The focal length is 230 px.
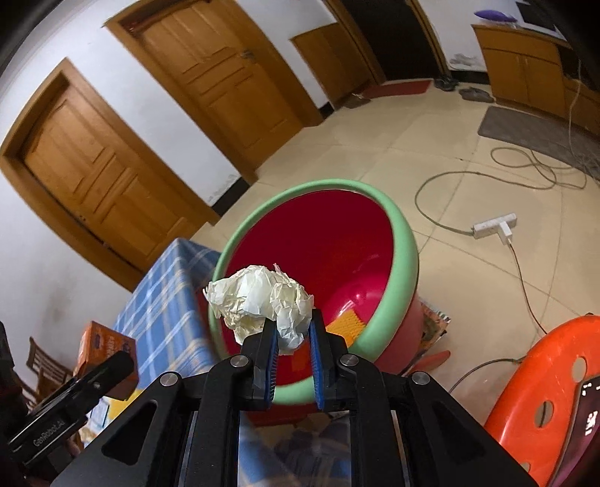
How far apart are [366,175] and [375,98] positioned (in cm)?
128.5

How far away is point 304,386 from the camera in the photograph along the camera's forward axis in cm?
14.1

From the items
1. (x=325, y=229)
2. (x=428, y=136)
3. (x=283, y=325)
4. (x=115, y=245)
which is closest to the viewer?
(x=283, y=325)

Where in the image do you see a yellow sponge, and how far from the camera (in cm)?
(346, 326), 40.0 cm

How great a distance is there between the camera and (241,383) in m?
0.07

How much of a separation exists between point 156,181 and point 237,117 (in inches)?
35.00

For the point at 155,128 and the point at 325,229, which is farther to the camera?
the point at 155,128

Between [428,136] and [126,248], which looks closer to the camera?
[428,136]

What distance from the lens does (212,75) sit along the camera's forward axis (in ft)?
4.68

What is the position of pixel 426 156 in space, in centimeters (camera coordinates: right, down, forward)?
(66.6, -50.9, 96.1)

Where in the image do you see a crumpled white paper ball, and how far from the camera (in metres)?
[259,295], 0.108 metres

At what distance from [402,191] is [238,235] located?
0.87 metres

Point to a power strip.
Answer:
[494,226]

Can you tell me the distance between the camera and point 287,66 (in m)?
1.52

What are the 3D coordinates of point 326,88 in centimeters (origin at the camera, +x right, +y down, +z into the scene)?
(29.8, -162.1, 180.5)

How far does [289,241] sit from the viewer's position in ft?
1.11

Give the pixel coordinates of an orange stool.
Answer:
(543, 374)

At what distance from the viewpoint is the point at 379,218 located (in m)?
0.24

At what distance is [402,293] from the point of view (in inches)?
5.37

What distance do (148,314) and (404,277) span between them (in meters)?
0.36

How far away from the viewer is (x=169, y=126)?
128.9cm
